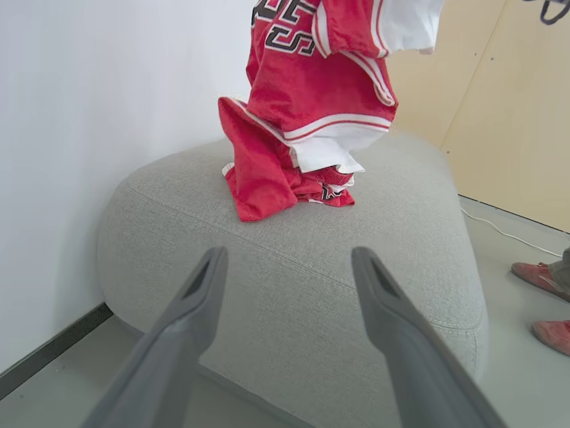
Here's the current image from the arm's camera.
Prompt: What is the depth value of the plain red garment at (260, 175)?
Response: 37.0 centimetres.

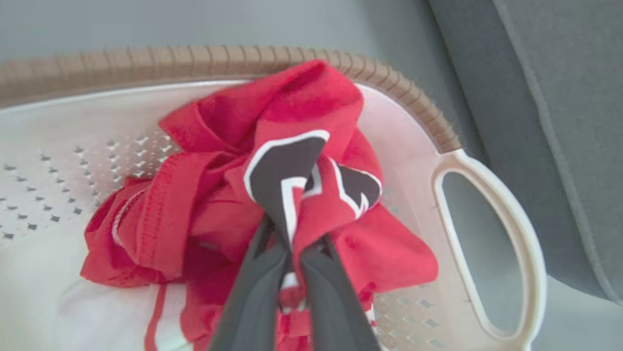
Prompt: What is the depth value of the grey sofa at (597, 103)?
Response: 26.7 centimetres.

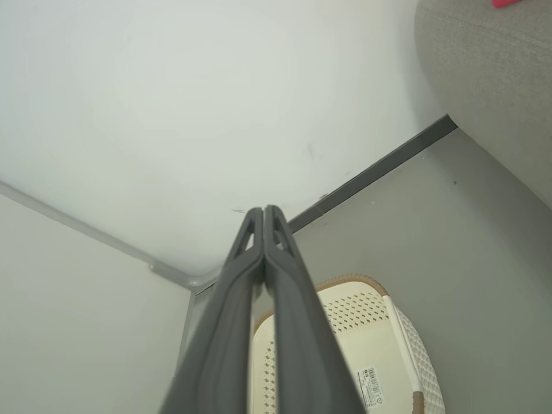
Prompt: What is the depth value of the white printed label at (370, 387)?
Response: 47.1 centimetres.

